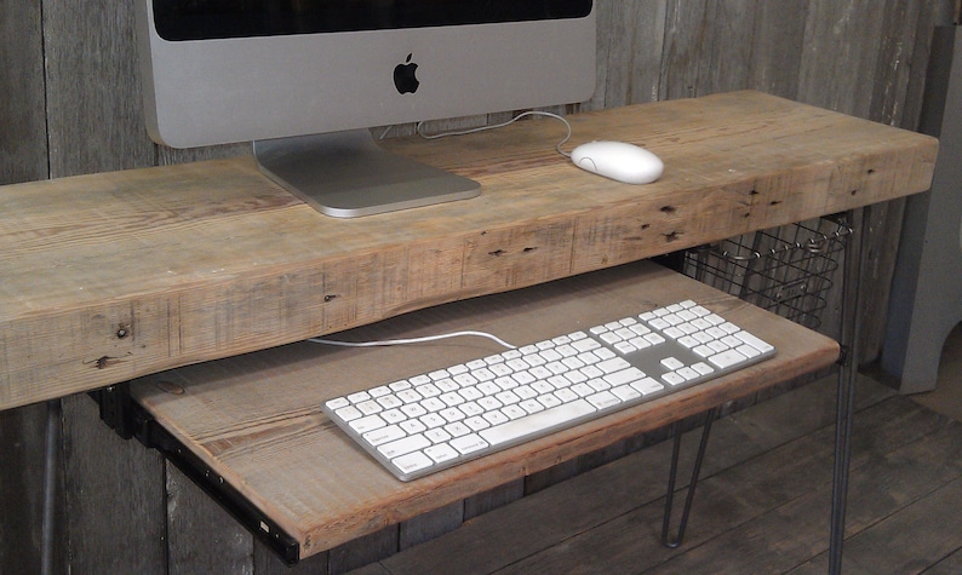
- Can u tell how long the white keyboard is
Answer in m. Round it.
- 0.4 meters.
- Next: overall length of the monitor stand. Answer in m. Round it.
- 0.2 meters.
- Estimate depth: the spacebar key near (537, 421). Answer in m. Round it.
- 1.4 meters.
